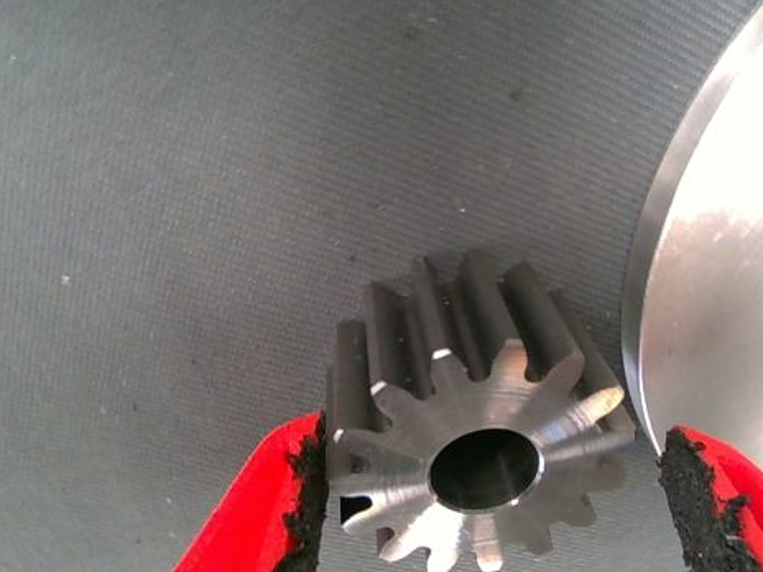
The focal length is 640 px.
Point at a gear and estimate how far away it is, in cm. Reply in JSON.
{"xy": [479, 418], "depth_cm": 8.1}
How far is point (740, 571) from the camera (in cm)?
7.2
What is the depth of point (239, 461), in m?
0.11
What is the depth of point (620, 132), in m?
0.09
